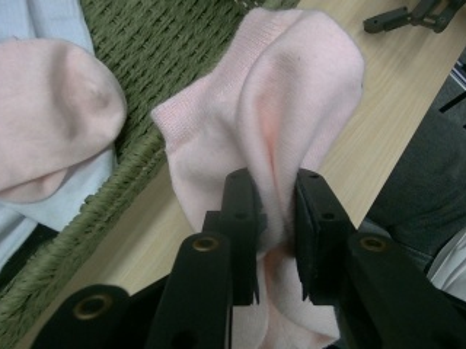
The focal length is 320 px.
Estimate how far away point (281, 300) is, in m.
0.12
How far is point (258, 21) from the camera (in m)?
0.12
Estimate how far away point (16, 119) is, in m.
0.18
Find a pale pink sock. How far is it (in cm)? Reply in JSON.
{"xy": [29, 103], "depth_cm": 18.6}
